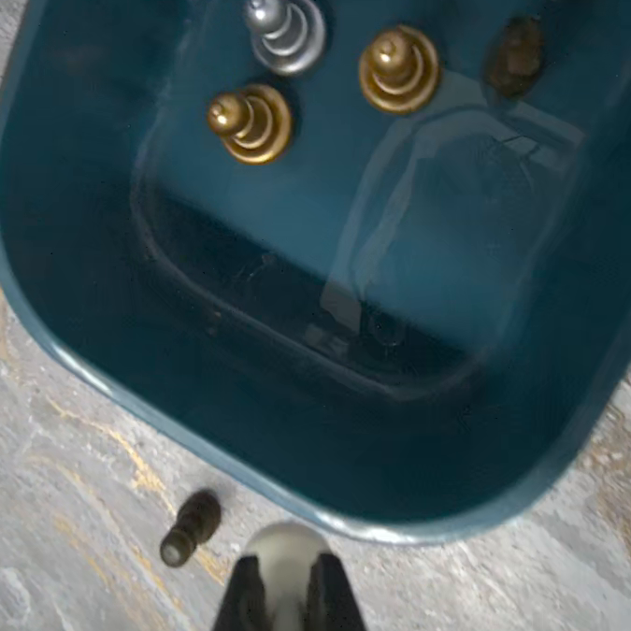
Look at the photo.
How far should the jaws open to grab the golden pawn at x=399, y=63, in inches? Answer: 1.0in
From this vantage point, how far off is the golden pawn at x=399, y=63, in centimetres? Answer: 17.3cm
